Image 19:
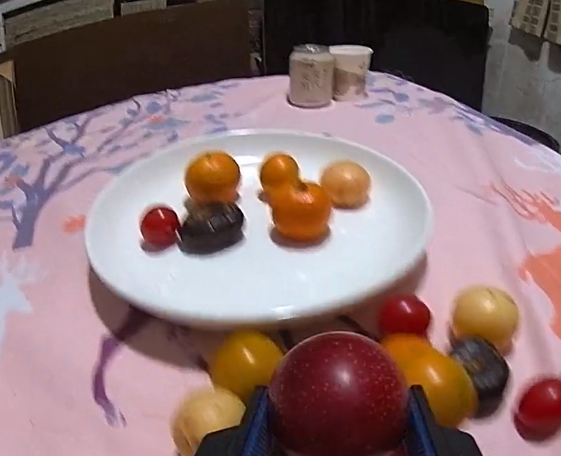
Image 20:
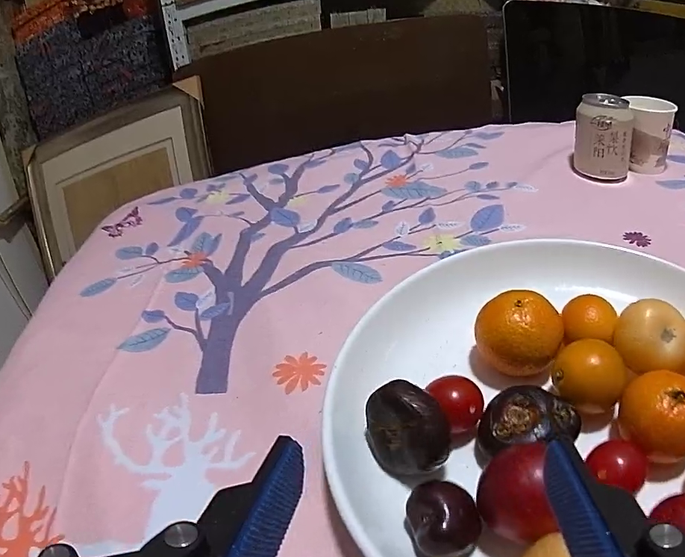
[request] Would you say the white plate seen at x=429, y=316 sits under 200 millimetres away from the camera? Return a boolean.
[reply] False
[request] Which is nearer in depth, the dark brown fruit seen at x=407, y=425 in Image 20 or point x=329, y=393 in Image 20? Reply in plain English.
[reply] Between the dark brown fruit seen at x=407, y=425 in Image 20 and point x=329, y=393 in Image 20, the one closer to the camera is the dark brown fruit seen at x=407, y=425 in Image 20.
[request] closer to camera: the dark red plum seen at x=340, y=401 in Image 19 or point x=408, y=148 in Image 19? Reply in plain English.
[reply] Of the dark red plum seen at x=340, y=401 in Image 19 and point x=408, y=148 in Image 19, the one in front from the camera's view is the dark red plum seen at x=340, y=401 in Image 19.
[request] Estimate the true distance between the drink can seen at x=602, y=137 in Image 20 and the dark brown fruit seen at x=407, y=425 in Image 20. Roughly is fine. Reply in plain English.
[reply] Between the drink can seen at x=602, y=137 in Image 20 and the dark brown fruit seen at x=407, y=425 in Image 20, the distance is 396 millimetres.
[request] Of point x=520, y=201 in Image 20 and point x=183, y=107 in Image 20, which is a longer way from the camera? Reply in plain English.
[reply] Between point x=520, y=201 in Image 20 and point x=183, y=107 in Image 20, the one lying at greater depth is point x=183, y=107 in Image 20.
